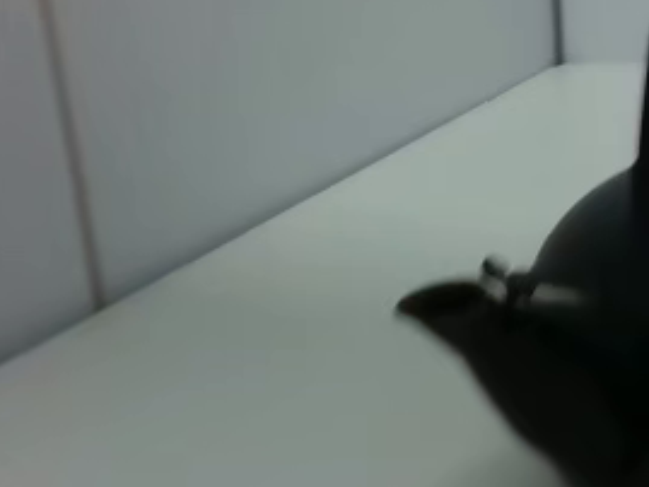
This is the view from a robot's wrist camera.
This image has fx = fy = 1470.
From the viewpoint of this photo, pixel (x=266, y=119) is 62.3 cm away.
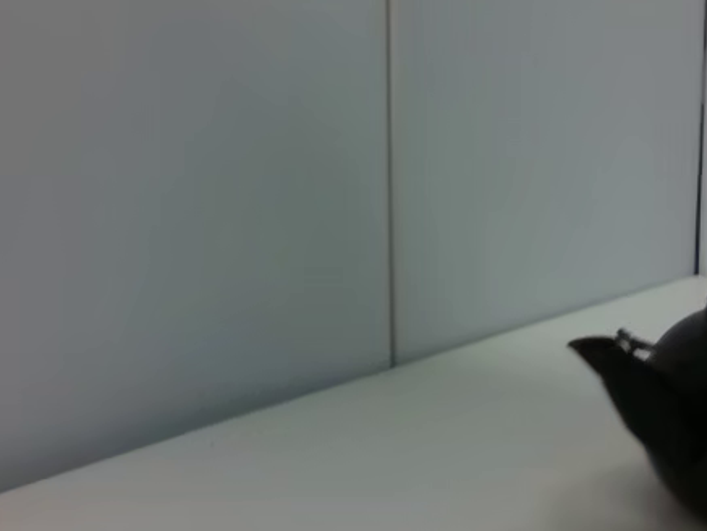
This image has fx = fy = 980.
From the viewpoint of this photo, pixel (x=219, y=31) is 52.9 cm away.
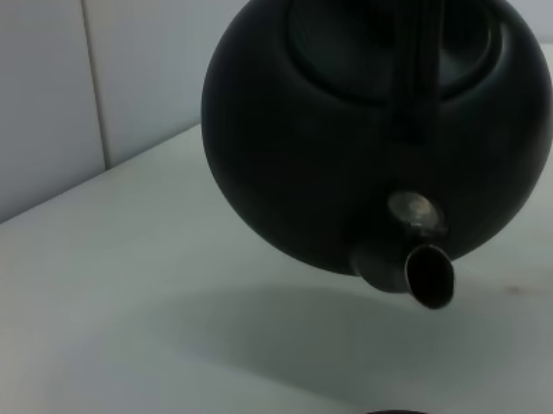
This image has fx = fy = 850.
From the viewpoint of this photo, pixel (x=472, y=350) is 34.3 cm away.
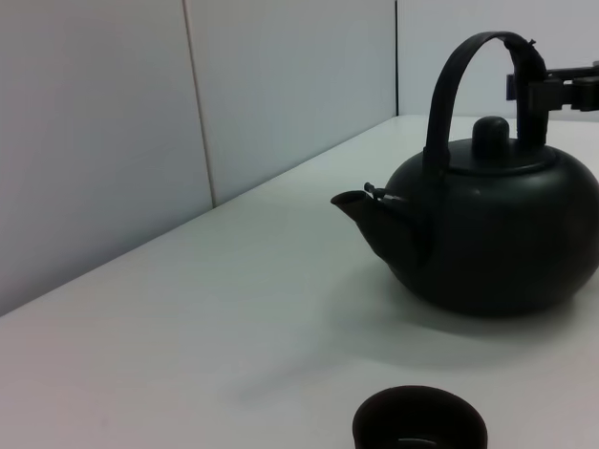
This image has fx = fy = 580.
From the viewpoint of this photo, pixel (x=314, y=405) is 28.5 cm away.
